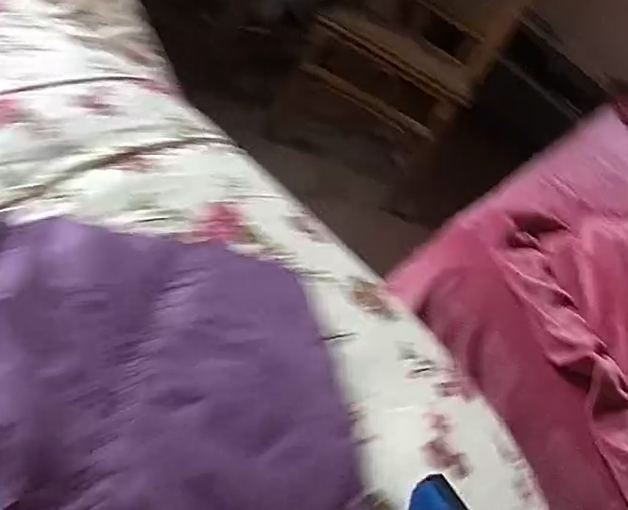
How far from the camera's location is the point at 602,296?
480 millimetres

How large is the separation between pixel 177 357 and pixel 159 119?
138 mm

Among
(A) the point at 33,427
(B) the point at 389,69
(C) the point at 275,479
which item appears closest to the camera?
(A) the point at 33,427

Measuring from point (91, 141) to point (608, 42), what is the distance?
214.4cm

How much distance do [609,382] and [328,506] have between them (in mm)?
350

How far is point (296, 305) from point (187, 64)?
1.32 meters

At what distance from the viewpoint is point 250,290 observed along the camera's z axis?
0.21m

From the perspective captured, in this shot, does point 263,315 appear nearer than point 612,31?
Yes

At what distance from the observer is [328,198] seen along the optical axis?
4.065 feet

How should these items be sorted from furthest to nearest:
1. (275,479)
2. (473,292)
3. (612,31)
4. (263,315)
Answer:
(612,31), (473,292), (263,315), (275,479)

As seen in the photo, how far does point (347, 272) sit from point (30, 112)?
164 mm

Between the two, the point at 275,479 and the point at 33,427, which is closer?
the point at 33,427

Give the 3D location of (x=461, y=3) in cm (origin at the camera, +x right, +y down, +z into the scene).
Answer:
(42.4, -68.7, 145.0)

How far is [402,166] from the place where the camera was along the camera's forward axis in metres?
1.39

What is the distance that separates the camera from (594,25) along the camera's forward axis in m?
1.85

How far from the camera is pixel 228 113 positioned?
1.33 meters

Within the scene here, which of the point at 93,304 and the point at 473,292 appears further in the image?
the point at 473,292

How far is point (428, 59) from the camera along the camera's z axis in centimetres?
135.1

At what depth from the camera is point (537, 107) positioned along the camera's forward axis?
1.82 metres

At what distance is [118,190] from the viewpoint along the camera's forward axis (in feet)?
0.72

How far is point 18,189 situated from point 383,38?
126.5 centimetres

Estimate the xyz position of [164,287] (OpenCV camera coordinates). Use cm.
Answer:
(-5.1, 1.1, 19.5)

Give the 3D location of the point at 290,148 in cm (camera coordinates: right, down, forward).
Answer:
(-4.9, -24.4, 132.2)
